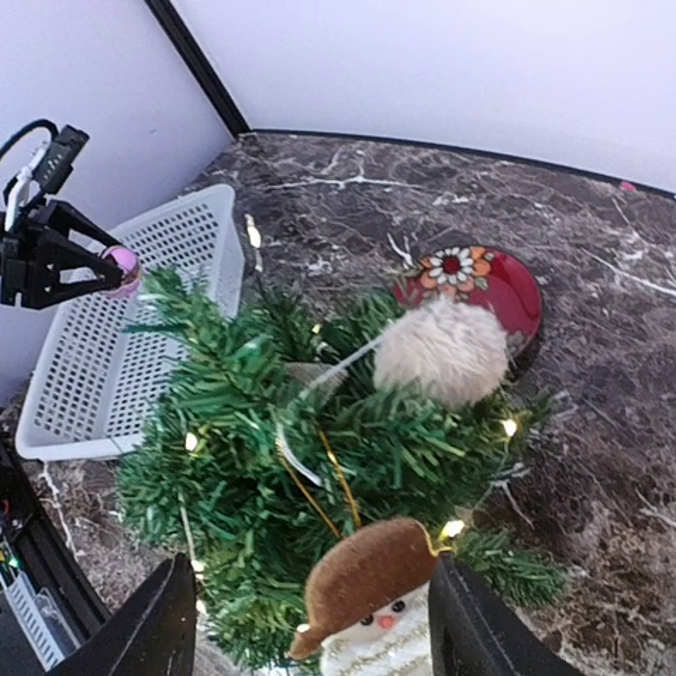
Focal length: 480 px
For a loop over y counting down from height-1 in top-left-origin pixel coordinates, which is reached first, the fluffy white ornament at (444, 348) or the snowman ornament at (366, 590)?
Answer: the snowman ornament
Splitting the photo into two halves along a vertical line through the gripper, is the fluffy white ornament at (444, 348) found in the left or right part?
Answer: right
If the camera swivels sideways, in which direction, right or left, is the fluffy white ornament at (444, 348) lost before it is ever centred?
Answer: left
